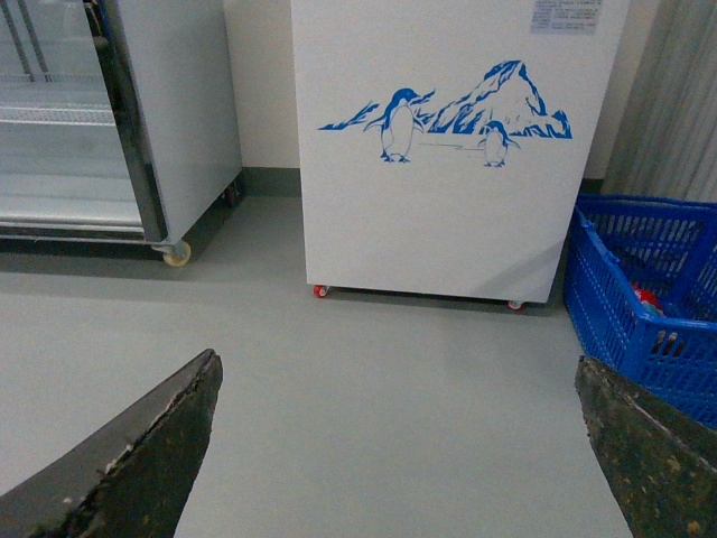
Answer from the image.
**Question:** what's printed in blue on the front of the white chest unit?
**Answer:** penguins and icy mountains

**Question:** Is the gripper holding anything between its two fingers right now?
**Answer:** No, there's nothing between the fingers.

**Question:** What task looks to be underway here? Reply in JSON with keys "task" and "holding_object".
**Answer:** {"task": "unclear, gripper is open and empty in a room with refrigeration units and a blue basket", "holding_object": false}

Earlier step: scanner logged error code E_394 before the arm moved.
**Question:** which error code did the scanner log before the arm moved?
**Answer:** The scanner logged error code E_394.

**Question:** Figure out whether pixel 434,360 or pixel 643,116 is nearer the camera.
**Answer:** pixel 434,360

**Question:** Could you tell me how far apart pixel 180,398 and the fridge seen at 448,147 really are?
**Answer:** 73.1 centimeters

